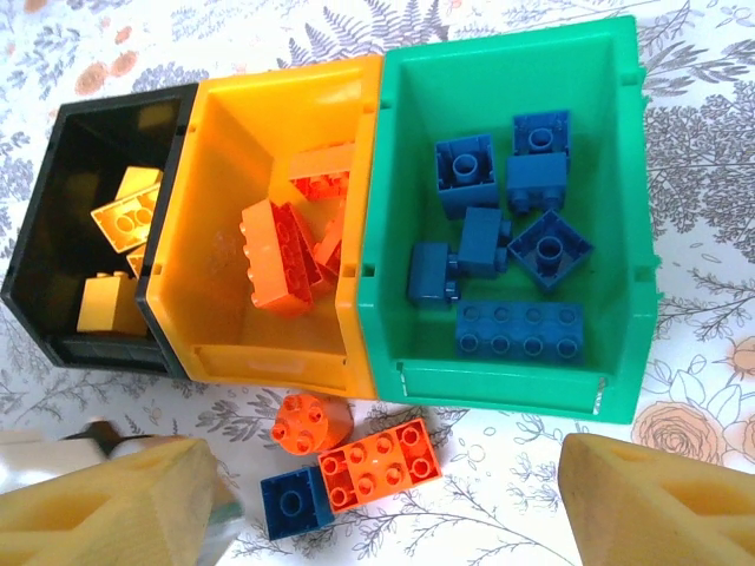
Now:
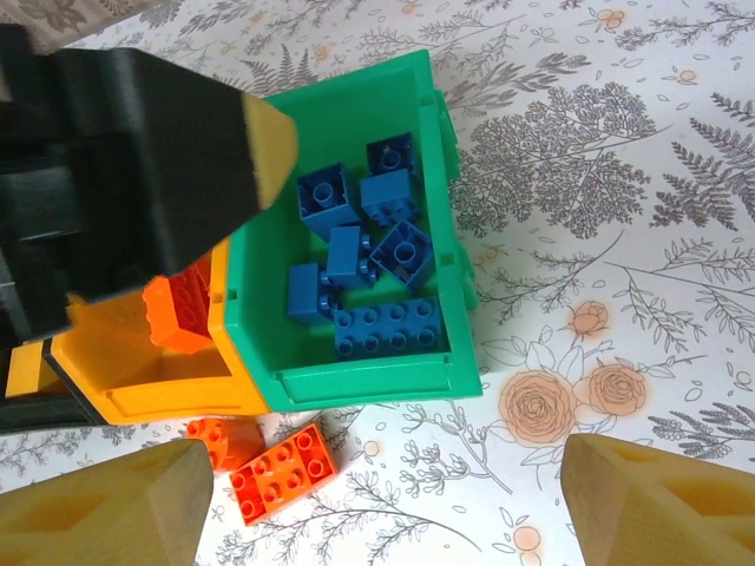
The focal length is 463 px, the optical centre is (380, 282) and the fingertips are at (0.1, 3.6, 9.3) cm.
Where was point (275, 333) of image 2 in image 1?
[396, 316]
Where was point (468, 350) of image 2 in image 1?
[638, 379]
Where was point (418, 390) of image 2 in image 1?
[555, 407]
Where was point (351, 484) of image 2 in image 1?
[450, 487]
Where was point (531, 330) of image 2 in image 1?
[680, 357]
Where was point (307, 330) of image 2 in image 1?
[417, 314]
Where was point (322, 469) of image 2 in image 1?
[428, 470]
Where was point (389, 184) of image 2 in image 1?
[546, 168]
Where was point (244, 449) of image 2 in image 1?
[335, 431]
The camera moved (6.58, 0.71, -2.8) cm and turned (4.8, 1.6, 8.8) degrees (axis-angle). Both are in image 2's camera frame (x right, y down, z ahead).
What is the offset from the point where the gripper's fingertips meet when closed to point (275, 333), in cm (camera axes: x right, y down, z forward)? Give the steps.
Same point in image 1: (396, 316)
Lens distortion: small
Without the rotation = (396, 316) rotated by (-4.8, -1.6, -8.8) degrees = (391, 353)
Shift in x = 391 - 275 = 116 px
Pixels from centre = 391 - 380 = 11 px
Depth = (focal length * move right - pixels from centre * move ahead) / shift = (463 * 6.58 - 11 * (-2.8)) / 116 = (3046.54 - (-30.8)) / 116 = 3077.34 / 116 = 26.5 cm
Right of the camera = (x - centre x) * depth / focal length = (275 - 380) * 26.5 / 463 = -6.0 cm
Down from the camera = (y - centre y) * depth / focal length = (333 - 282) * 26.5 / 463 = 2.9 cm
Offset = (right, down, depth) - fingertips = (-6.0, 2.9, 26.5) - (0.1, 3.6, 9.3) = (-6.1, -0.7, 17.2) cm
Between the fingers? no
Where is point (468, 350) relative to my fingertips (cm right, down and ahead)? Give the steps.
Same point in image 1: (638, 379)
Lens distortion: small
Without the rotation = (638, 379) rotated by (-4.8, -1.6, -8.8) degrees = (640, 378)
Shift in x = 640 - 468 = 172 px
Pixels from centre = 640 - 380 = 260 px
Depth = (focal length * move right - pixels from centre * move ahead) / shift = (463 * 6.58 - 260 * (-2.8)) / 172 = (3046.54 - (-728)) / 172 = 3774.54 / 172 = 21.9 cm
Right of the camera = (x - centre x) * depth / focal length = (468 - 380) * 21.9 / 463 = 4.2 cm
Down from the camera = (y - centre y) * depth / focal length = (350 - 282) * 21.9 / 463 = 3.2 cm
Offset = (right, down, depth) - fingertips = (4.2, 3.2, 21.9) - (0.1, 3.6, 9.3) = (4.1, -0.4, 12.6) cm
Between the fingers? no
